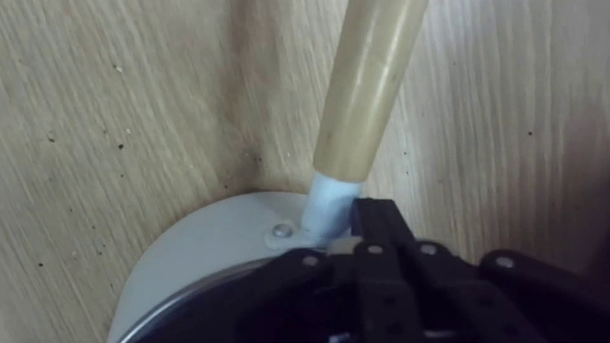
far object the point at (377, 209) vs the point at (57, 222)	The point at (57, 222)
distance camera to the point at (605, 71)	27 cm
the point at (379, 96) distance from viewpoint	15 cm
nearer of the point at (506, 318) and the point at (289, 172)	The point at (506, 318)
the point at (580, 161) camera range	28 cm
